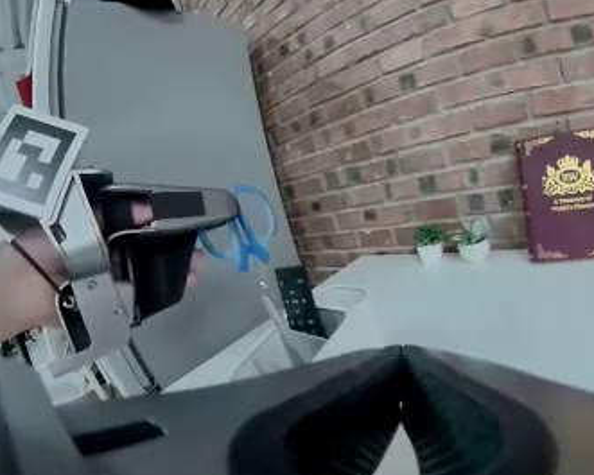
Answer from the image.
i need the depth for the light grey open container located at 275,352
=> around 12.3 inches
Tell me the distance from the viewpoint to the surface at 440,190.
=> around 20.7 inches
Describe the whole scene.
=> A white surface in front of a brick wall holds two small potted plants, a dark red book with a gold crest, and a light-coloured container with a black remote-like object in it. On the left, a hand-worn gripper with a square black-and-white marker holds blue-handled scissors. Another dark gripper fills the bottom of the view, and a large grey panel stands behind the left side.
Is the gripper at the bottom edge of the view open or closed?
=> The gripper at the bottom edge is closed, with its tips meeting.
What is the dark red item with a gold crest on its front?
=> A hardcover book
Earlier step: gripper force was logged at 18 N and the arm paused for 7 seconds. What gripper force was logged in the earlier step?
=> The gripper force was logged at 18 N.
